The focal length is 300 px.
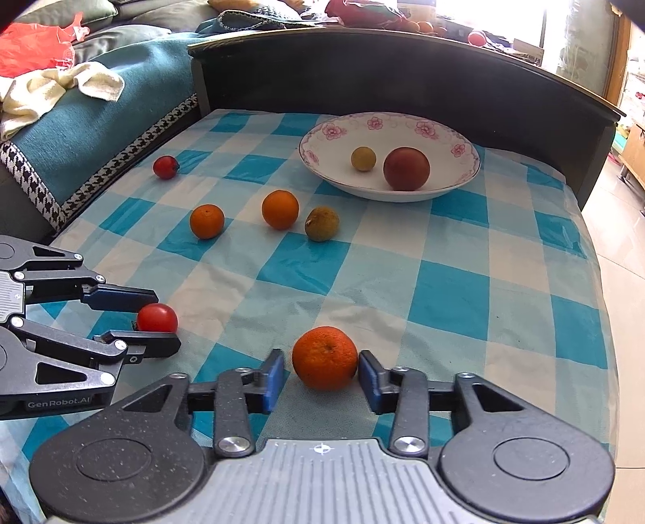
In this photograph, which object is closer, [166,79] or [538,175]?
[538,175]

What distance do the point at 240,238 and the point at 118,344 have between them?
136mm

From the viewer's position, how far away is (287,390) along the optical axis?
0.157m

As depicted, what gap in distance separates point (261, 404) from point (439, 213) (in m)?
0.218

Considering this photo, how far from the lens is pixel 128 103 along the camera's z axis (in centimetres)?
29.5

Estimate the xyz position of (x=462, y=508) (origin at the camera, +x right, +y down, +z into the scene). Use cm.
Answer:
(2.5, 4.0, 3.8)

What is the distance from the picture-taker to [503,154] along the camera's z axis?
0.974 feet

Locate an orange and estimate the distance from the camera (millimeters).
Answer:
(324, 364), 125 millimeters

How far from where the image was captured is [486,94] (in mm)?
258

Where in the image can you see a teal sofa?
(81, 133)

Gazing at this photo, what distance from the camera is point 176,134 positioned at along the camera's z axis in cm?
39.9

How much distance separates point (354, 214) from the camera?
0.248 m

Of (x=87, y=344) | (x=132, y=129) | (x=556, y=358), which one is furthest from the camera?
(x=132, y=129)

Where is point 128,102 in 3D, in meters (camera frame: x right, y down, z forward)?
(-0.272, -0.255, 0.295)

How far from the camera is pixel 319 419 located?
0.146 metres

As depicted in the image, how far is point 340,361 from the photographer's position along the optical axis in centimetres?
12.6

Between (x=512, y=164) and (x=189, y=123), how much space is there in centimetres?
49.1

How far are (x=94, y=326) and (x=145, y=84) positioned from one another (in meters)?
0.359

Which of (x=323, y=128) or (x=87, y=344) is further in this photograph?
(x=323, y=128)
